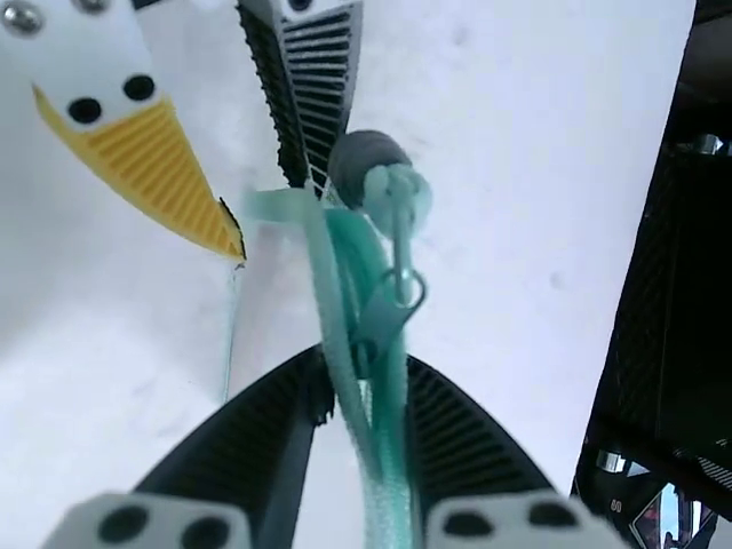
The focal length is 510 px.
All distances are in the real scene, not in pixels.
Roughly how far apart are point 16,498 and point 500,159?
0.357 meters

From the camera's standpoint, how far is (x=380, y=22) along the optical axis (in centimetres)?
30.3

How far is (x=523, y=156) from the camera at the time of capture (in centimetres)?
39.1

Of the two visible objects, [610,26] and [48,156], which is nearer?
[48,156]

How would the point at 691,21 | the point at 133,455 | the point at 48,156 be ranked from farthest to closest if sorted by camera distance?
1. the point at 691,21
2. the point at 133,455
3. the point at 48,156

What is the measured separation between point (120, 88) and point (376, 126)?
223mm

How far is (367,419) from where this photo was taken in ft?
0.406

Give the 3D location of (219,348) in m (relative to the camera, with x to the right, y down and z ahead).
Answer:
(-0.091, 0.042, 0.296)

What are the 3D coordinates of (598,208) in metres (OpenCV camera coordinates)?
(0.194, -0.058, 0.455)

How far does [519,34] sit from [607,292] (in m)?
0.255

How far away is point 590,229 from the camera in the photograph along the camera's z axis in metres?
0.457

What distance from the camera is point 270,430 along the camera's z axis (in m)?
0.100

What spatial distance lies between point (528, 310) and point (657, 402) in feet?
1.344

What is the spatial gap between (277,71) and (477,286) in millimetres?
293

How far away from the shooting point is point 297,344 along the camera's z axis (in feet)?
0.994

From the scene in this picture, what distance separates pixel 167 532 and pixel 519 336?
0.396 metres

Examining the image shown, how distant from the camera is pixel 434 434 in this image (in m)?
0.101

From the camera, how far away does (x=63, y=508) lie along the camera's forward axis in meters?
0.272

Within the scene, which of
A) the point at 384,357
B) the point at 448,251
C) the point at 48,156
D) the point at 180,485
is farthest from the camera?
the point at 448,251

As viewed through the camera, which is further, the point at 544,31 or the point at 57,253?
the point at 544,31

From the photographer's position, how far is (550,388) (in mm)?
477

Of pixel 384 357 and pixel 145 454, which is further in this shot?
pixel 145 454

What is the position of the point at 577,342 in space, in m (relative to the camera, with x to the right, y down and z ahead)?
(0.186, 0.063, 0.483)
